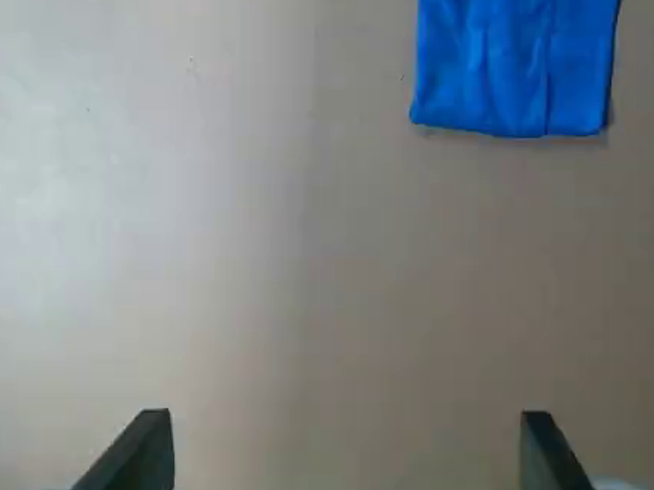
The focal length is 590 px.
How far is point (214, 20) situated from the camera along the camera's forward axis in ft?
1.70

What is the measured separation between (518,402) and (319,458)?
0.22 metres

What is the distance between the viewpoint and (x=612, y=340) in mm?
561

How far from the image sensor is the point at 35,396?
0.66m

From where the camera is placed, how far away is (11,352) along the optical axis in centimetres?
64.5

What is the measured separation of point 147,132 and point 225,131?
73 mm

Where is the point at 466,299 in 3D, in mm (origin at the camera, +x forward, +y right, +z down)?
(567, 136, 53)

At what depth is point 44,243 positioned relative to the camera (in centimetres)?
60.3

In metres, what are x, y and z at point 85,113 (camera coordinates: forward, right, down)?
(0.558, -0.222, -0.123)

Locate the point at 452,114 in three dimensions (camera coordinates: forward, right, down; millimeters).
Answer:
(507, 112, -116)

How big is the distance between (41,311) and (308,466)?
1.043 feet

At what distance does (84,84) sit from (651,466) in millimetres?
680

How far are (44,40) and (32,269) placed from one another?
0.732 ft

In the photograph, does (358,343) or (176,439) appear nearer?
(358,343)

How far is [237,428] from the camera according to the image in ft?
2.10

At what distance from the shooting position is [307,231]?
0.57 meters

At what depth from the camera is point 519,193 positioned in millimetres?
530

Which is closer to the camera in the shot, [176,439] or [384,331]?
[384,331]

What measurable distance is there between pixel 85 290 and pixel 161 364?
10.6 cm

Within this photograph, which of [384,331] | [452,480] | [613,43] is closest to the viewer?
[613,43]

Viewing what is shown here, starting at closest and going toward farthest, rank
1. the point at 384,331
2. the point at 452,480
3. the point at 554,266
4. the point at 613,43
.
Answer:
the point at 613,43
the point at 554,266
the point at 384,331
the point at 452,480

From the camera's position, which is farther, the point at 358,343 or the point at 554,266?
the point at 358,343

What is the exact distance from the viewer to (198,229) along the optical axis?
579 millimetres
